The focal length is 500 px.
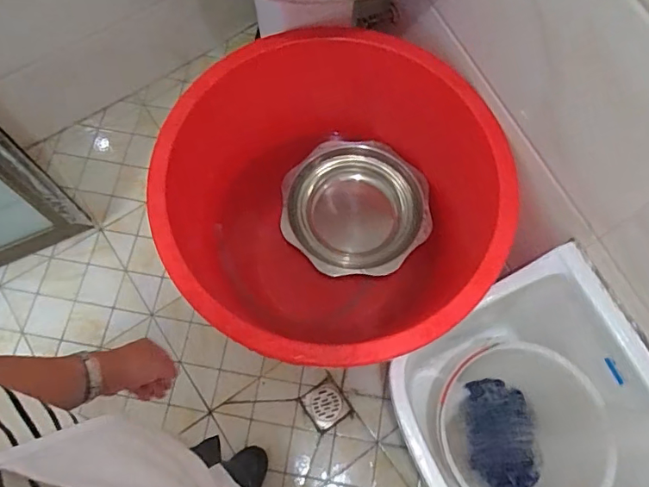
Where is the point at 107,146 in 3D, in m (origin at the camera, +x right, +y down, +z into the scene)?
(-0.691, -0.309, 1.579)

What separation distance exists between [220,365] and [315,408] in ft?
0.871

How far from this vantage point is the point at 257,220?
1231mm

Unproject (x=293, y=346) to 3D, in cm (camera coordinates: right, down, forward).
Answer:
(-4.9, 16.2, 78.6)

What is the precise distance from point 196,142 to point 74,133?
67.5cm

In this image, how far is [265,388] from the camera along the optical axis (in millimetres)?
1275

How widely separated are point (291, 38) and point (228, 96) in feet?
0.642

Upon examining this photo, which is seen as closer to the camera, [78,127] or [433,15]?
[433,15]

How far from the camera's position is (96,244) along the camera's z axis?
1392mm

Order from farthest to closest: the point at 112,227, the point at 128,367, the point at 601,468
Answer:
the point at 112,227 > the point at 601,468 > the point at 128,367

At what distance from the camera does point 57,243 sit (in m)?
1.357

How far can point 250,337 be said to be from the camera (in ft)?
2.615

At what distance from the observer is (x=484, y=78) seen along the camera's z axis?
1042mm

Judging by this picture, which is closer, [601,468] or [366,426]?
[601,468]

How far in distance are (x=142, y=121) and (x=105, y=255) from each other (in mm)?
504

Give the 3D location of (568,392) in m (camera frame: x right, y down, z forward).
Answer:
(0.464, 0.284, 0.969)

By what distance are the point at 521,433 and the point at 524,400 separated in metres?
0.064

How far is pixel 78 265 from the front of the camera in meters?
1.367

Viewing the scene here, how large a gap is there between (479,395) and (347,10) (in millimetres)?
939

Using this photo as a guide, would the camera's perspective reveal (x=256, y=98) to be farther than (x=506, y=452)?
Yes

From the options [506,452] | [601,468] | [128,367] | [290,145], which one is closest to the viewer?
[128,367]

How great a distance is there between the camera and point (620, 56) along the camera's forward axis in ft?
2.521

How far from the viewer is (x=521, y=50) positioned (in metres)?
0.948
